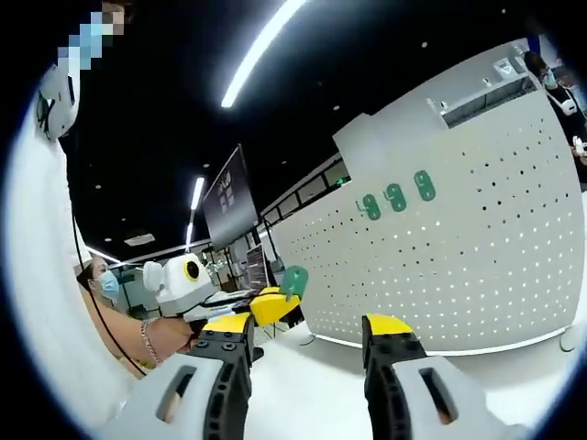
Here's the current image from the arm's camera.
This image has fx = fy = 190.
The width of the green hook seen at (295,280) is 25 millimeters.
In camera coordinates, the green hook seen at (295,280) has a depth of 186 millimeters.
